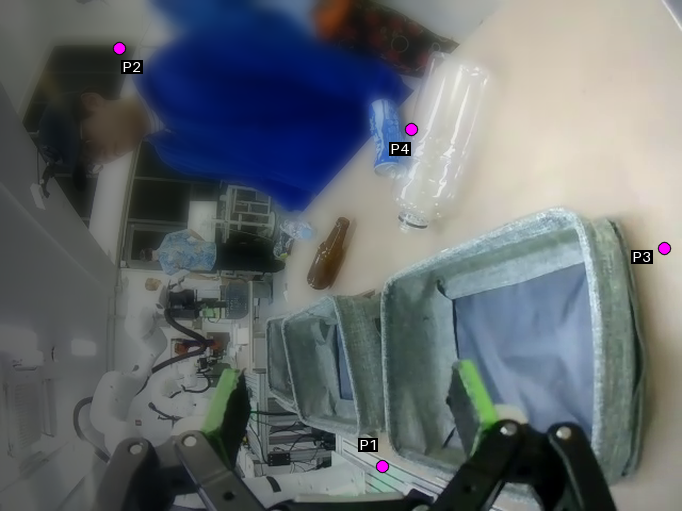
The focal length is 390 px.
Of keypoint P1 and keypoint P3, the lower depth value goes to keypoint P3.
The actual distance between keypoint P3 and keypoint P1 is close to 33.3 inches.
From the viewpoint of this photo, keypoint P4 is 23.0 inches away.
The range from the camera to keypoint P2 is 152.9 inches.
